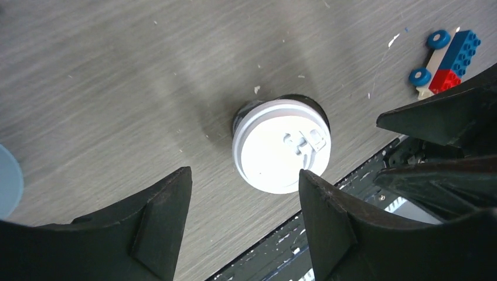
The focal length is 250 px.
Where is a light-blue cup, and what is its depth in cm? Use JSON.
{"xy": [16, 181], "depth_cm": 23.5}
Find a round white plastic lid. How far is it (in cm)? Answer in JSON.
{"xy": [282, 140], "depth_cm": 21.7}
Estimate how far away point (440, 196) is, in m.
0.17
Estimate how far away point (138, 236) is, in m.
0.08
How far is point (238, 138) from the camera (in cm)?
21.7
